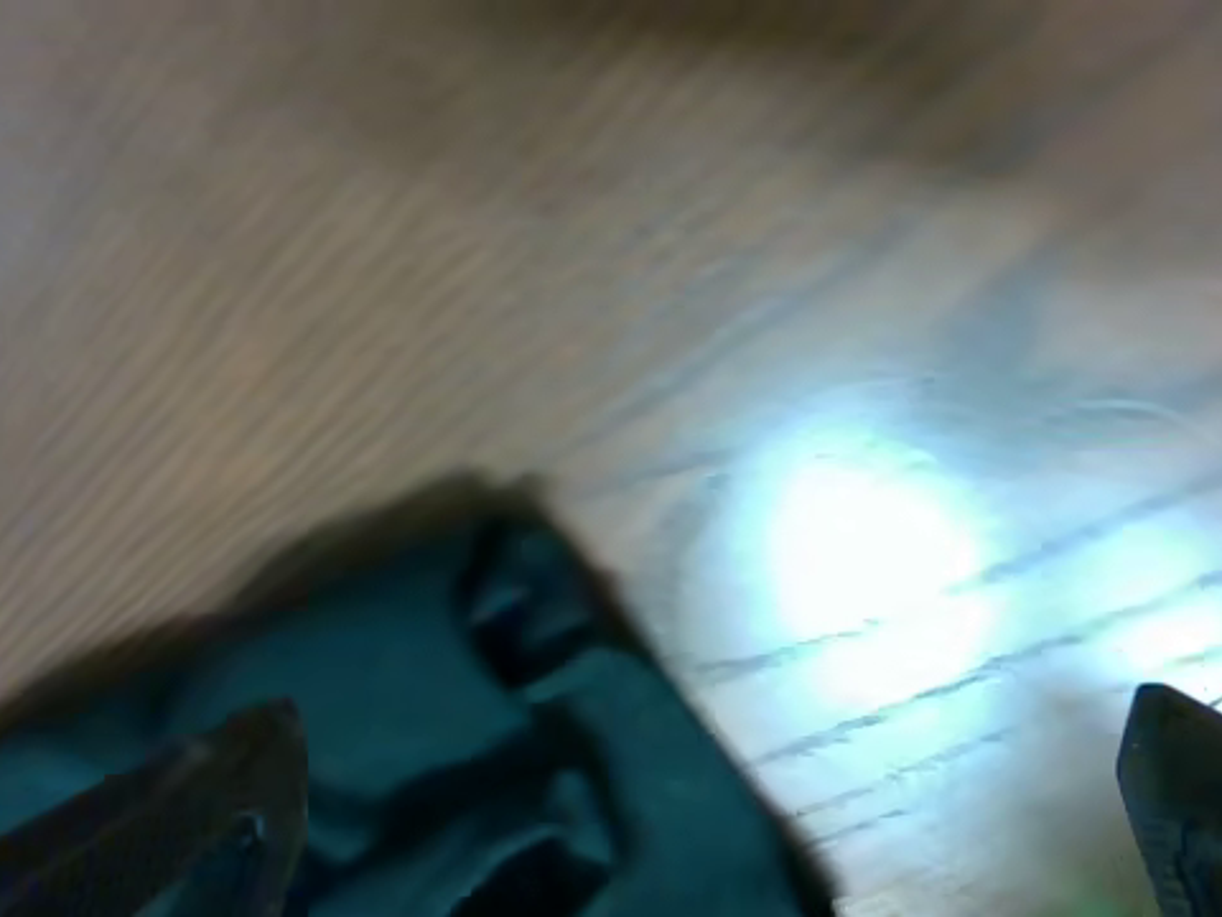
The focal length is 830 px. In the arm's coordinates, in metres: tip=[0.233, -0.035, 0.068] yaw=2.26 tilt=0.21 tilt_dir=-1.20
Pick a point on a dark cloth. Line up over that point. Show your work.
Dark cloth: pixel (525, 788)
Spot straight below the gripper: (788, 485)
Gap right in the image ≈ -0.056 m
Gap up in the image ≈ -0.072 m
Image right, in the arm's axes = (cos(yaw), sin(yaw)) = (cos(2.26), sin(2.26)) = (-0.636, 0.772)
Image up, in the arm's axes = (-sin(yaw), cos(yaw)) = (-0.772, -0.636)
Move = gap right × image right + gap up × image up = -0.056 × (-0.636, 0.772) + (-0.072) × (-0.772, -0.636) = (0.091, 0.003) m
Goal = tip + move = (0.233, -0.035) + (0.091, 0.003) = (0.324, -0.032) m
Distance to move = √(0.091² + 0.003²) = 0.091 m
Lined up before moving (within 0.02 m)? 0.091 ≥ 0.02, so no
